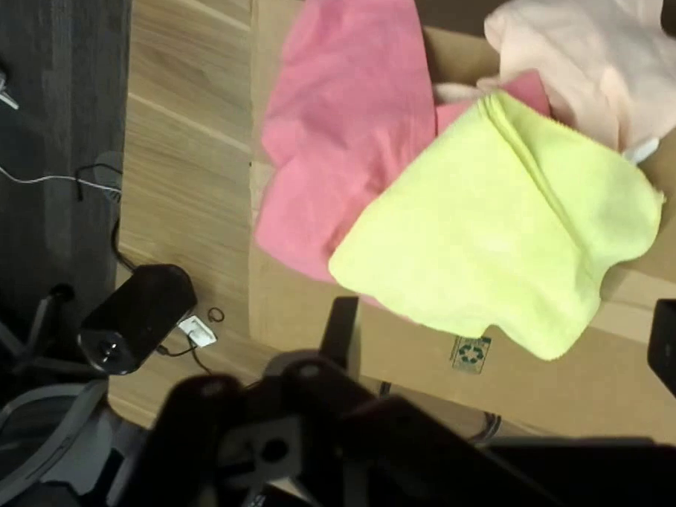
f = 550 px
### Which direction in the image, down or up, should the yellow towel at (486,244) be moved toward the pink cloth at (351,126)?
up

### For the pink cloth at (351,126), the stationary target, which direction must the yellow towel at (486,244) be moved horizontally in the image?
left

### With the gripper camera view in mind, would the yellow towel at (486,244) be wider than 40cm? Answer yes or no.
no

